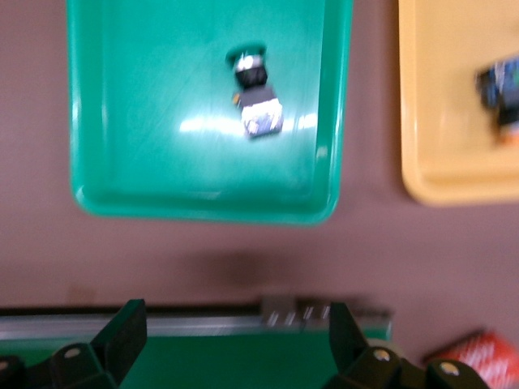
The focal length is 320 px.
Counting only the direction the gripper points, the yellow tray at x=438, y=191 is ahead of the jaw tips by 5 in.
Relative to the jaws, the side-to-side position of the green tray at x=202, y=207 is 2 in left.
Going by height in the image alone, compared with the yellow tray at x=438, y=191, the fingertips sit lower.
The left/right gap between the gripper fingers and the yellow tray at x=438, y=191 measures 7 in right.
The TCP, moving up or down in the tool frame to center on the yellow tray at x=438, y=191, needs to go 2 in up.
